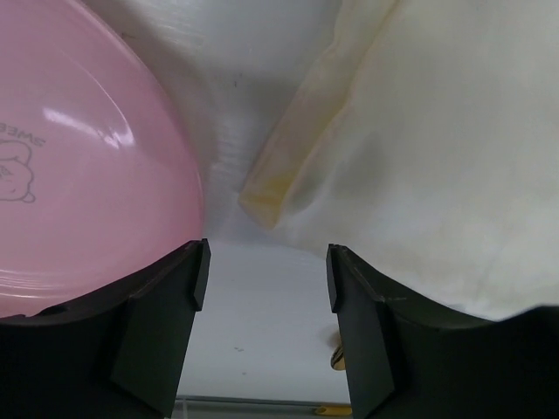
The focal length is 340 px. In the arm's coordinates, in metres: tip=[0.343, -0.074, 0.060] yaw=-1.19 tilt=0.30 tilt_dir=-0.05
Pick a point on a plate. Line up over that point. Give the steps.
Plate: pixel (79, 175)
Going straight down, the gripper lands at: (258, 193)
Gap right in the picture ≈ -0.089 m
Gap up in the picture ≈ 0.017 m
Picture right, in the arm's axes = (cos(yaw), sin(yaw)) = (cos(-1.19), sin(-1.19)) = (0.372, -0.928)
Picture up, in the arm's axes = (-sin(yaw), cos(yaw)) = (0.928, 0.372)
Move = gap right * picture right + gap up * picture up = -0.089 * (0.372, -0.928) + 0.017 * (0.928, 0.372) = (-0.017, 0.089) m
Target = tip + move = (0.343, -0.074) + (-0.017, 0.089) = (0.326, 0.015) m
Distance to move = sqrt((-0.017)^2 + 0.089^2) = 0.091 m
Lined up to begin with (within 0.02 m)? 0.091 >= 0.02, so no
